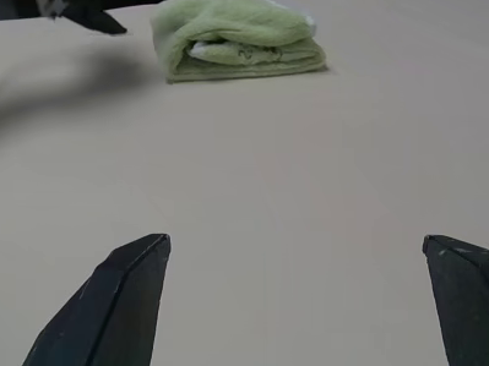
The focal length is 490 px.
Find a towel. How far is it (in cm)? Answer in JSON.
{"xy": [211, 34], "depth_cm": 48.1}
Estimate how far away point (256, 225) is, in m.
0.300
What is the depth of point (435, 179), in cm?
35.1
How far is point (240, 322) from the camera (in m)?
0.244
